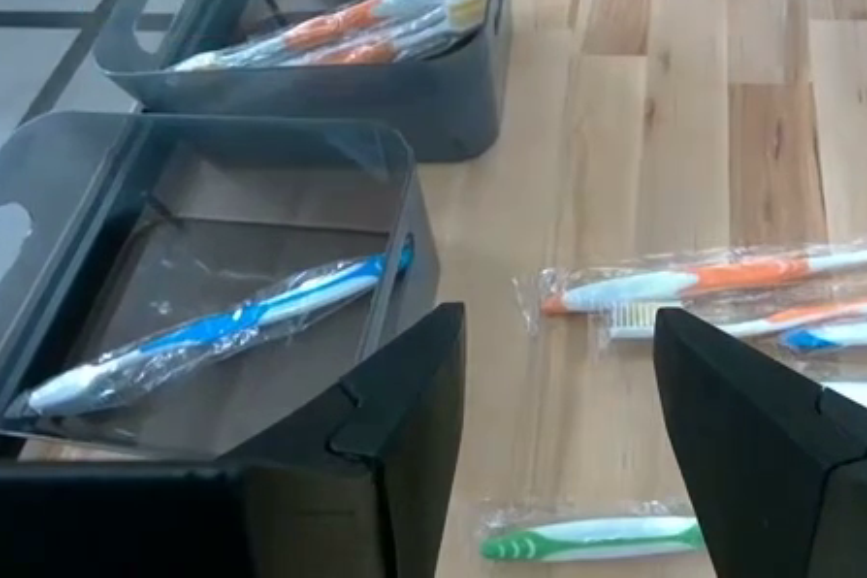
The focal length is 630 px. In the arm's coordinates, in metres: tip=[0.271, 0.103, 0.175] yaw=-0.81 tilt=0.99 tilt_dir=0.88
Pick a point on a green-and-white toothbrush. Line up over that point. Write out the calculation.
Green-and-white toothbrush: pixel (611, 538)
Where the gripper would land: (617, 533)
Gap right in the image ≈ -0.001 m
Gap up in the image ≈ -0.001 m
Image right, in the arm's axes = (cos(yaw), sin(yaw)) = (cos(-0.81), sin(-0.81)) = (0.689, -0.724)
Image up, in the arm's axes = (-sin(yaw), cos(yaw)) = (0.724, 0.689)
Move = gap right × image right + gap up × image up = -0.001 × (0.689, -0.724) + (-0.001) × (0.724, 0.689) = (-0.001, 0.000) m
Goal = tip + move = (0.271, 0.103) + (-0.001, 0.000) = (0.270, 0.103) m
Distance to move = √((-0.001)² + 0.000²) = 0.001 m
Already lined up (within 0.02 m)? 0.001 < 0.02, so yes
